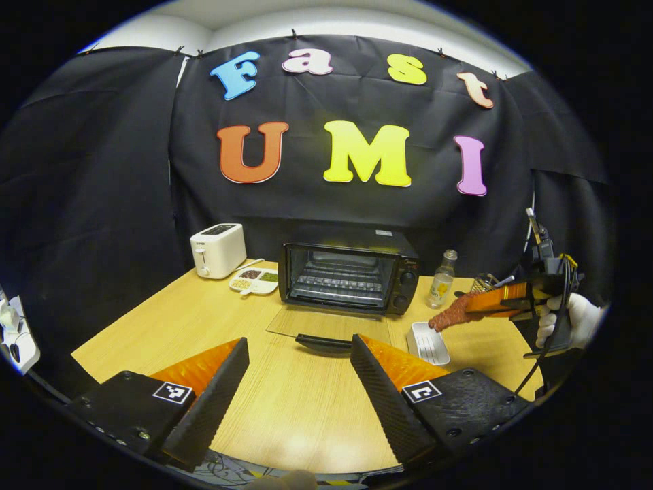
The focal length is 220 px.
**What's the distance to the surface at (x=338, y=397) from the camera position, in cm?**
27.7 cm

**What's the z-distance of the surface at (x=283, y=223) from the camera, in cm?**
81.6 cm

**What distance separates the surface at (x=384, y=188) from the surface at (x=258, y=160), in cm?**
49.0 cm

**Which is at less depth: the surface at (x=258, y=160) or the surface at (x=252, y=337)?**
the surface at (x=252, y=337)

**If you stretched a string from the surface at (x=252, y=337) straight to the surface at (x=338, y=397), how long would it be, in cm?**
23.4 cm

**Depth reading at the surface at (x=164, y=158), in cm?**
64.2 cm

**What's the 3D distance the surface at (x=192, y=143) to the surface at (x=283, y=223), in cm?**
55.2 cm

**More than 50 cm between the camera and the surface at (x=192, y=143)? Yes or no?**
yes

